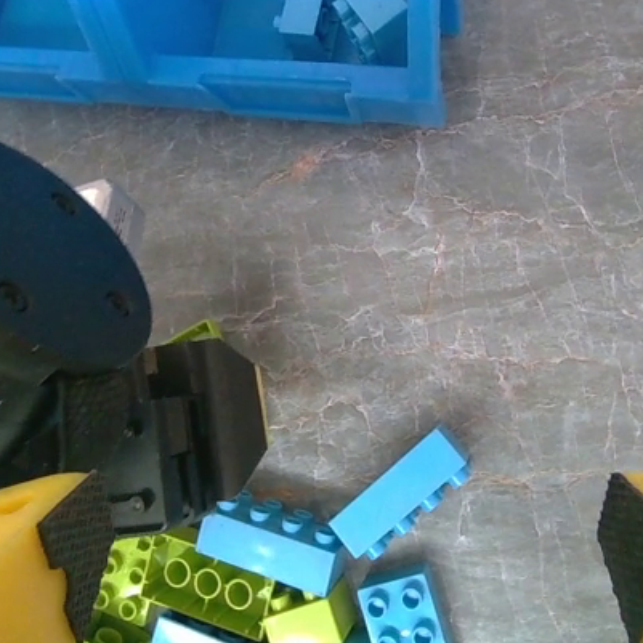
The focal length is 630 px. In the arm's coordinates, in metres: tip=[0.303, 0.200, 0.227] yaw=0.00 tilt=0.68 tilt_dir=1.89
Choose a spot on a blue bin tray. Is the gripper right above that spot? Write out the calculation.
Blue bin tray: pixel (266, 85)
Going straight down, the gripper lands at: (464, 421)
Offset right in the image ~ -0.079 m
Offset up in the image ~ 0.153 m
Image right, in the arm's axes = (cos(yaw), sin(yaw)) = (cos(0.00), sin(0.00)) = (1.000, 0.000)
Image up, in the arm's axes = (-sin(yaw), cos(yaw)) = (0.000, 1.000)
Move = offset right * image right + offset up * image up = -0.079 * (1.000, 0.000) + 0.153 * (0.000, 1.000) = (-0.079, 0.153) m
New position = tip + move = (0.303, 0.200) + (-0.079, 0.153) = (0.224, 0.353) m
Length of the move = sqrt((-0.079)**2 + 0.153**2) = 0.172 m
Lined up (within 0.02 m)? 0.172 >= 0.02, so no
